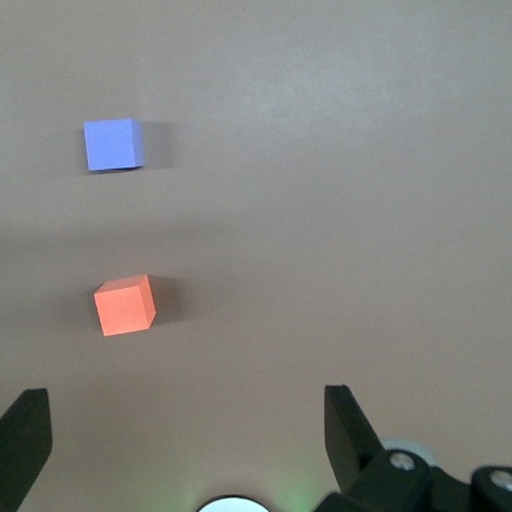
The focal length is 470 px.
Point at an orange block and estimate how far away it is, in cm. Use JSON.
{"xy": [123, 300], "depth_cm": 61.5}
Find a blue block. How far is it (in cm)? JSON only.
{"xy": [112, 141], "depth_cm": 57.7}
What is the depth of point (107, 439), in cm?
71.8
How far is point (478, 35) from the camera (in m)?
0.61
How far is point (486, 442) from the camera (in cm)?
70.0
